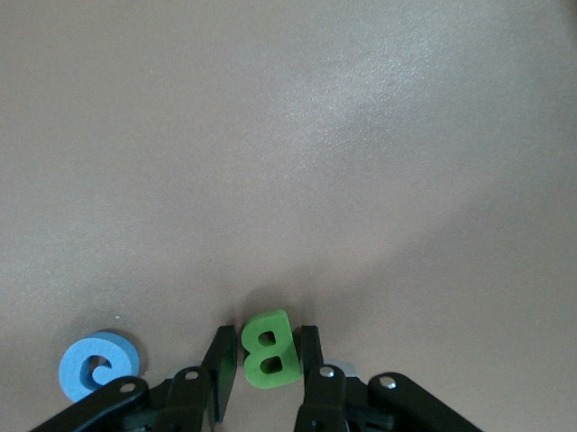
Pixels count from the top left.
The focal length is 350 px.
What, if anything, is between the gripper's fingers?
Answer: A green piece shaped like an 8 or a letter B is between the fingers.
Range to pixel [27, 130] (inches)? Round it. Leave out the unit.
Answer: 6
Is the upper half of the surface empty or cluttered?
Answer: Empty
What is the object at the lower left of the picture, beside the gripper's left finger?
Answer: It is a blue curved piece shaped like a number or letter, such as a 6 or 9.
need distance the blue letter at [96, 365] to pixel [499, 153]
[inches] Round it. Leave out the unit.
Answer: 8
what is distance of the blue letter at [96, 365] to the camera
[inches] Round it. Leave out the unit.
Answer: 6
